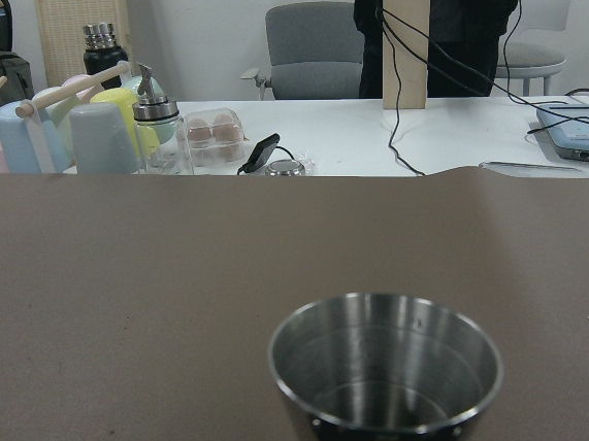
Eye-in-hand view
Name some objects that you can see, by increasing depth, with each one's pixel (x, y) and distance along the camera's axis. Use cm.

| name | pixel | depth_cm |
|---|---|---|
| round metal lid | [165, 109] | 56.1 |
| glass dispenser bottle | [164, 148] | 57.0 |
| round metal lid | [288, 167] | 66.7 |
| small black device | [264, 148] | 74.4 |
| black thermos bottle | [102, 52] | 79.3 |
| clear plastic egg carton | [216, 137] | 81.4 |
| gray office chair | [316, 49] | 209.3 |

